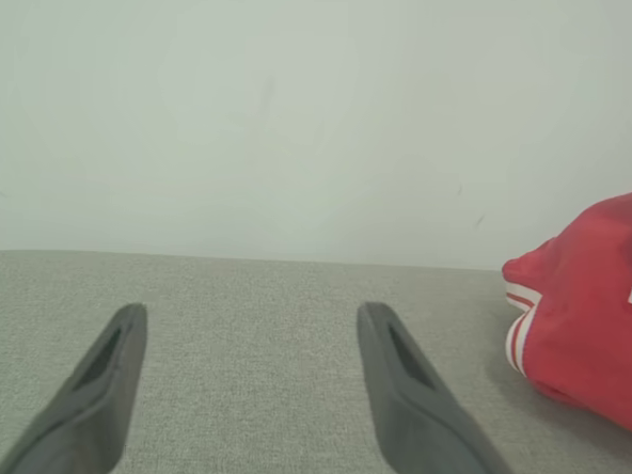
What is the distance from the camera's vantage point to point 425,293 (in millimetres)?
432

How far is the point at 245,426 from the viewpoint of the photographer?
258 millimetres

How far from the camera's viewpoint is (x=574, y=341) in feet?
0.907

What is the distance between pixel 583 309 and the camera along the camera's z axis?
27.9cm

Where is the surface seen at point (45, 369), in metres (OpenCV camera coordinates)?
(-0.161, 0.078, 0.280)

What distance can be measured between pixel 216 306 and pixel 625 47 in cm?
54.2

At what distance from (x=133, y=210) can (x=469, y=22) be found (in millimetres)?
426

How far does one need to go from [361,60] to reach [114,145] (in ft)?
0.955

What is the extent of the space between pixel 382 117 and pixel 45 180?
40.0cm

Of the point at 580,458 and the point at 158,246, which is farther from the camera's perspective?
the point at 158,246

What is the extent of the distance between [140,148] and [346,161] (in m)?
0.240

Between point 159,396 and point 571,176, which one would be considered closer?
point 159,396

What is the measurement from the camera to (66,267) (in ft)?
1.383

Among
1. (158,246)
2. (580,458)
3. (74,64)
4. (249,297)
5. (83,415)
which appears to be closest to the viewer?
(83,415)

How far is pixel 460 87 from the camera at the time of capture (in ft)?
2.015

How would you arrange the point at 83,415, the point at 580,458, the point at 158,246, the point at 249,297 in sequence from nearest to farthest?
the point at 83,415 → the point at 580,458 → the point at 249,297 → the point at 158,246

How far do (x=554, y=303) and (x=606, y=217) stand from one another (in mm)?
53

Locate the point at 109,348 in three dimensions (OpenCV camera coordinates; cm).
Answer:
(-3.8, 2.0, 8.9)

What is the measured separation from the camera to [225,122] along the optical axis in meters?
0.593

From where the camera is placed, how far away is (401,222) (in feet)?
2.153

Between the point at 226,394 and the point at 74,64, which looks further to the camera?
the point at 74,64

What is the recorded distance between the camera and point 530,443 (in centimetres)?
27.3

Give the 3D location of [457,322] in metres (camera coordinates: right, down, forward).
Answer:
(0.103, 0.064, 0.385)
